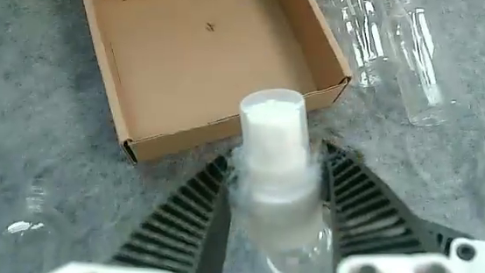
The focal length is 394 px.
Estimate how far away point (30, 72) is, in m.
0.277
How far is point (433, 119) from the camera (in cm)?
30.6
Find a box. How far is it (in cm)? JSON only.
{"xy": [203, 38], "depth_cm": 30.8}
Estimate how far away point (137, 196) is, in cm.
25.0
